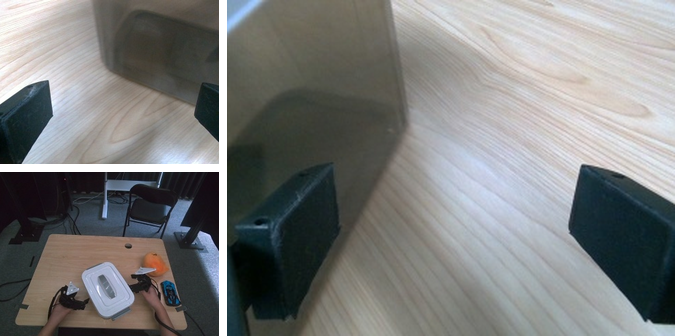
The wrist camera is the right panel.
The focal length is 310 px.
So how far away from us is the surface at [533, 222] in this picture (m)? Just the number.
0.157
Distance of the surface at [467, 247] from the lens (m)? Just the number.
0.152
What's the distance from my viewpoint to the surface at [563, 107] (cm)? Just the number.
19.7
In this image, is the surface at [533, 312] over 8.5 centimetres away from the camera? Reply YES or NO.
YES
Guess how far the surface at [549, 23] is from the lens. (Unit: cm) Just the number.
24.7
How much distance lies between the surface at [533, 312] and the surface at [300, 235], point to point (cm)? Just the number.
10.5
